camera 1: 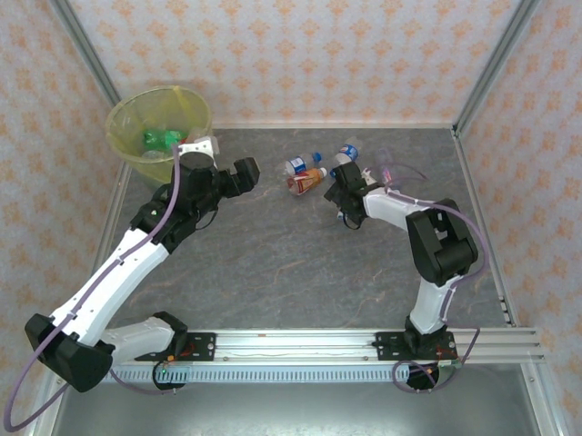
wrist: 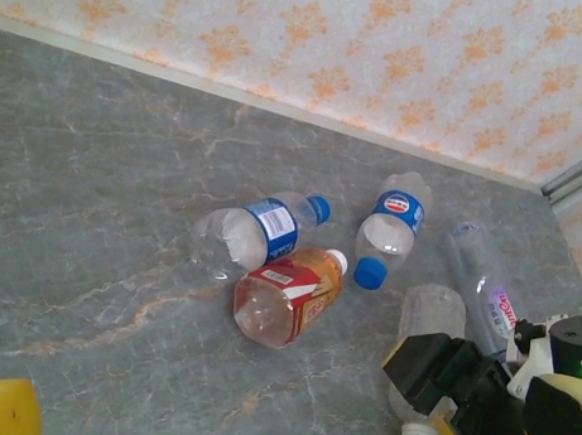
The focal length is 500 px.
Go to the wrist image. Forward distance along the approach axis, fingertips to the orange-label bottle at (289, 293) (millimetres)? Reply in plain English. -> Along where the gripper points, the separation between its tips and the orange-label bottle at (289, 293) is 255 millimetres.
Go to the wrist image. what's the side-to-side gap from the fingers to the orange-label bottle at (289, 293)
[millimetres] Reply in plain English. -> The lateral shift required before the jaws line up with the orange-label bottle at (289, 293) is 9 millimetres right.
